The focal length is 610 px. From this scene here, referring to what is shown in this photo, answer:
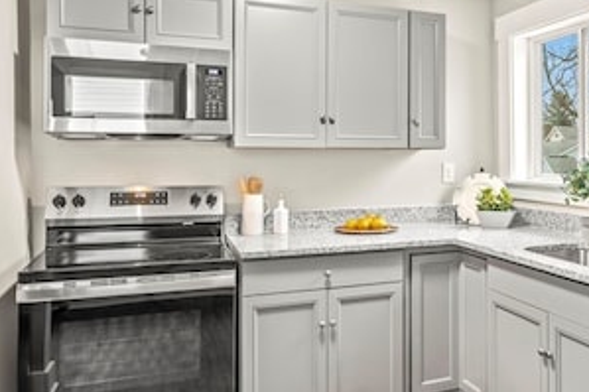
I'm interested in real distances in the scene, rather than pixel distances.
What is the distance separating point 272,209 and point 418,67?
111cm

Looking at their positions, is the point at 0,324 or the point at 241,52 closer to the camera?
the point at 0,324

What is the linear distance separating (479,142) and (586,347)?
198cm

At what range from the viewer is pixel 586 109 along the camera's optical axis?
301 centimetres

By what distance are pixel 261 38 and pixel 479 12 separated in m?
1.51

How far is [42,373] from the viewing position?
8.29 feet

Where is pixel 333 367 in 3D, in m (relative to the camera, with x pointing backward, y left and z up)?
(-2.82, -0.19, -0.77)

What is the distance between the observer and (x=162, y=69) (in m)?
2.93

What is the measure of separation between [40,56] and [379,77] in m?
1.63

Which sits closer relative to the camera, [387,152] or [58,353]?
[58,353]

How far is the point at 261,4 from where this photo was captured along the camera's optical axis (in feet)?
10.1

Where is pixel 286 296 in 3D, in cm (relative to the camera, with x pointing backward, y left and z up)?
(-276, 1, -43)

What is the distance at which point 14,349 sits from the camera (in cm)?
277

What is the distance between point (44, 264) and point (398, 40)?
6.39ft

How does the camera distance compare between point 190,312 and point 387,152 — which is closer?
point 190,312

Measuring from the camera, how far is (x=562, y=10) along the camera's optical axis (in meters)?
2.95

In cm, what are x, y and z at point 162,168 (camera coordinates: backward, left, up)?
(-327, 63, 15)

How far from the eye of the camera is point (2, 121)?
2.58 m

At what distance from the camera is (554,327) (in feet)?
7.03

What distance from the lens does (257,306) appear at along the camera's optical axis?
8.95 feet

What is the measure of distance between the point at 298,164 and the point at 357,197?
0.40m
